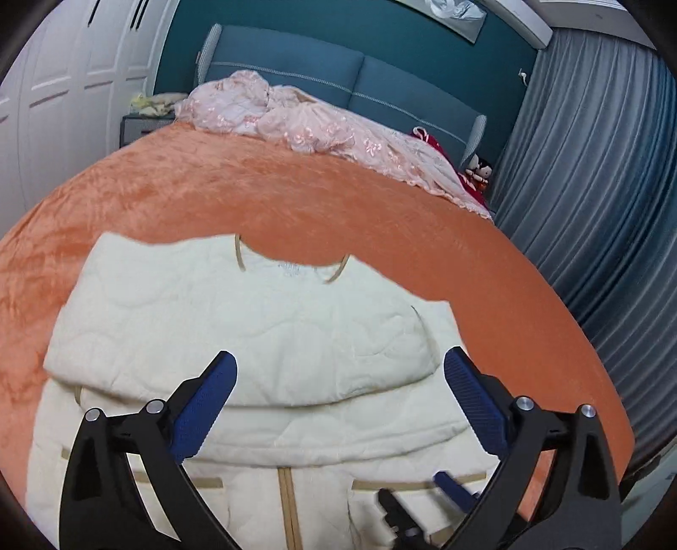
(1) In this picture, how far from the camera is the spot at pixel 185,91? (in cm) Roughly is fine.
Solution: 117 cm.
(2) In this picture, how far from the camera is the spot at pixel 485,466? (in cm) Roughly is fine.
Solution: 20 cm.
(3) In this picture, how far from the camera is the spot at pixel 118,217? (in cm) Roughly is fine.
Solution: 33 cm.
